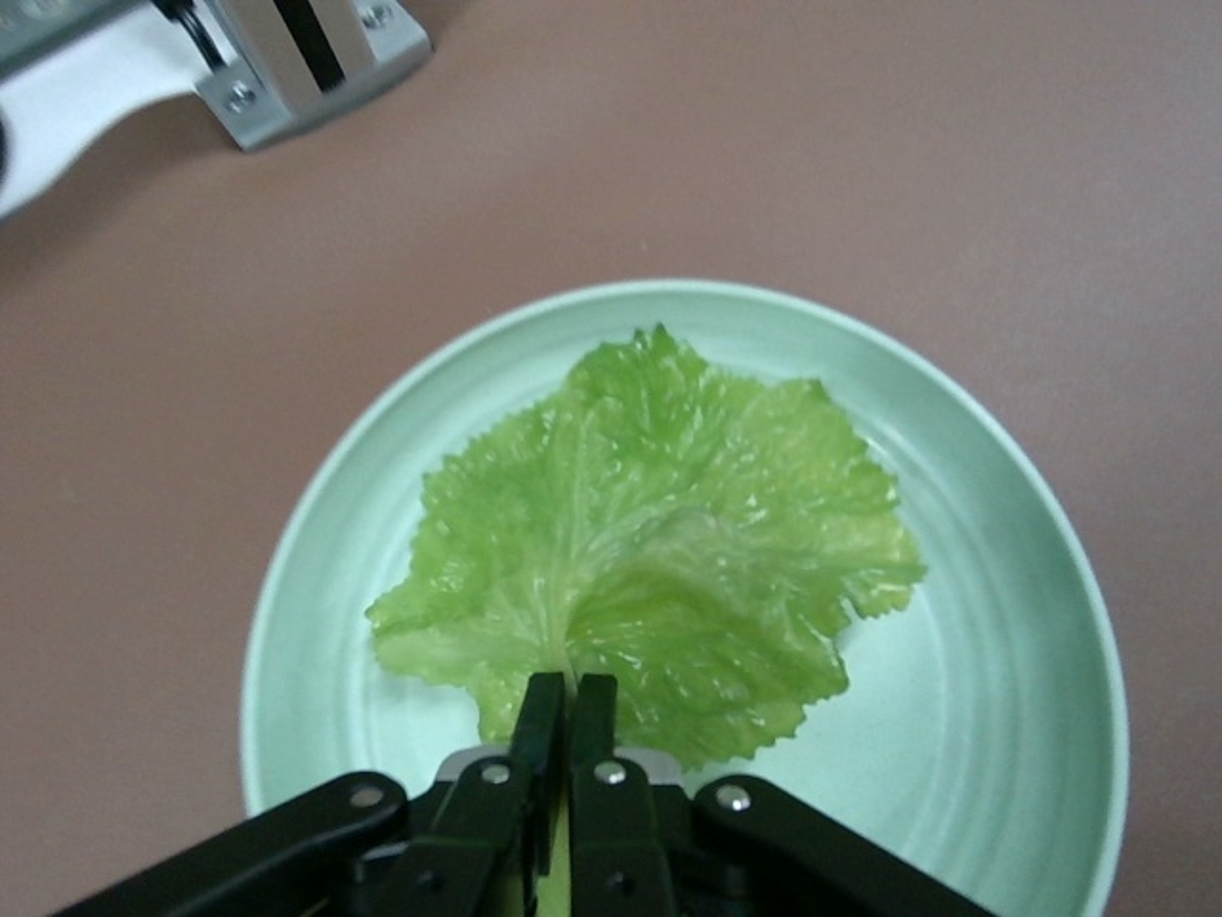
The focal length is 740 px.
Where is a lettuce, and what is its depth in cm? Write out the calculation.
Position in the image: (676, 526)
Edge pixels: (477, 702), (848, 421)
Size in pixels = sqrt((848 - 477)**2 + (702 - 421)**2) = 465 px
Actual size ~ 11.0 cm
Distance = focal length * actual size / size in pixels = 740 * 11.0 / 465 = 17.5 cm
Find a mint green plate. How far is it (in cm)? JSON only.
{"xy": [974, 746], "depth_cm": 17.5}
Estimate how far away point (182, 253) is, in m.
0.249
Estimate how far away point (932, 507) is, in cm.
19.5
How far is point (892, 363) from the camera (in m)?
0.198
